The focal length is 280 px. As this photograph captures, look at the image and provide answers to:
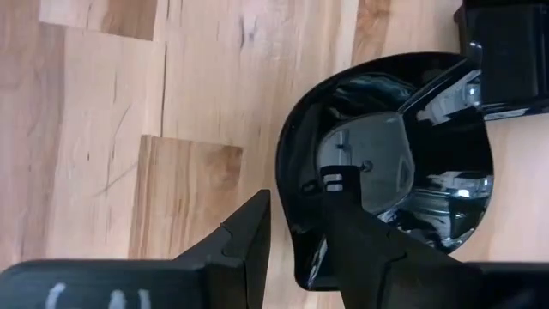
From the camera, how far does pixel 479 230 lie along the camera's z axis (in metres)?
0.148

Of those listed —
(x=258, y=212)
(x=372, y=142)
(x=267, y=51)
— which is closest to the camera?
(x=258, y=212)

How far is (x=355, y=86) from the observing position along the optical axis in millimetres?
106

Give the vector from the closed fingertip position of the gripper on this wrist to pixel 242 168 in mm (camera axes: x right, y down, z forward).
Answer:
(-26, -14, 19)

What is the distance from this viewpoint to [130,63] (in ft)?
0.393

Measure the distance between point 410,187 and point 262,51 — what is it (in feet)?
0.286

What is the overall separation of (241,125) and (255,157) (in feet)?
0.052

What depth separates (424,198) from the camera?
0.361ft

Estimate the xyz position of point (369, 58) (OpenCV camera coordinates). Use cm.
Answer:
(4.5, -4.8, 13.5)

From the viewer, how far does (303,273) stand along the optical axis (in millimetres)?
107

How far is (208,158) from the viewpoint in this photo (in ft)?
0.415

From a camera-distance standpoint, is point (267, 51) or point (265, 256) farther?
point (267, 51)

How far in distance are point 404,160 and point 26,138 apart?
0.156 m

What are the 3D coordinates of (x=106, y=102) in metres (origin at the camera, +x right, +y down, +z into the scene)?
(-0.073, -0.024, 0.119)

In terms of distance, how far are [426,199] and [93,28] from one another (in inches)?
6.13

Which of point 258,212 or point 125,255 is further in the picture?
point 125,255

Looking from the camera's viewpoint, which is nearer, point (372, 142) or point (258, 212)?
point (258, 212)

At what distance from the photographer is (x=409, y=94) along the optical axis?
0.348ft

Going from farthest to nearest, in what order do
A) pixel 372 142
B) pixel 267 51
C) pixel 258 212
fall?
pixel 267 51 → pixel 372 142 → pixel 258 212

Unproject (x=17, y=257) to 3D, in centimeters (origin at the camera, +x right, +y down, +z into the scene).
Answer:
(-11.0, 4.2, 11.7)

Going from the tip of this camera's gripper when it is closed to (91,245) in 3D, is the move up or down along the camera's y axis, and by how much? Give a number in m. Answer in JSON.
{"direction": "down", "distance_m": 0.020}

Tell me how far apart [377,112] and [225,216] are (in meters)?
0.080

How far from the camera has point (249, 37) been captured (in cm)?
12.7

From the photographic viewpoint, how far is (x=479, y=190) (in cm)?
10.9

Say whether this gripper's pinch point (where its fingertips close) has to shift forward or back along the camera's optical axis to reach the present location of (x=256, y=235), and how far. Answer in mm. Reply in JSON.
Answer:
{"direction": "back", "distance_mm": 41}

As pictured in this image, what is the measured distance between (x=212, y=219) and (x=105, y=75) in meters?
0.078

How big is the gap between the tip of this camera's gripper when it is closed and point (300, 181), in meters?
0.011
